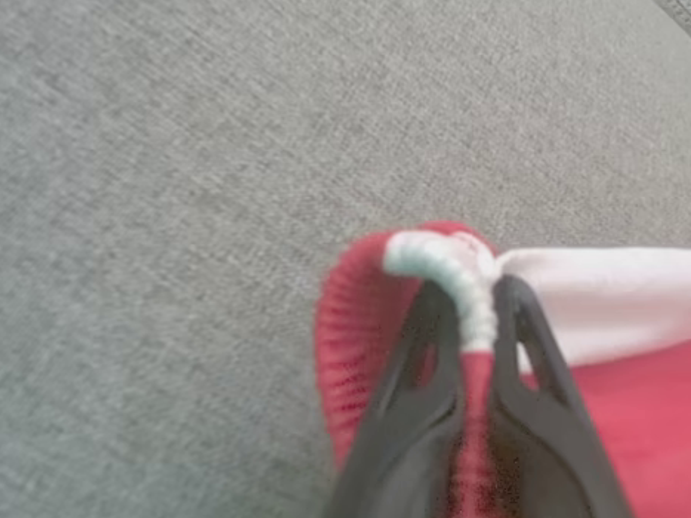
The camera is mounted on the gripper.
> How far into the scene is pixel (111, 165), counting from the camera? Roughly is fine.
12 cm
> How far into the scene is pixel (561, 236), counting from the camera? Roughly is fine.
17 cm
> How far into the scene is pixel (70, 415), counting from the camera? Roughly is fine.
11 cm
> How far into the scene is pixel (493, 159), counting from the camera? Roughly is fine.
17 cm
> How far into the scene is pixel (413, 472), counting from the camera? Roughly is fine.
7 cm
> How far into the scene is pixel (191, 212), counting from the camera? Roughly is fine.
13 cm
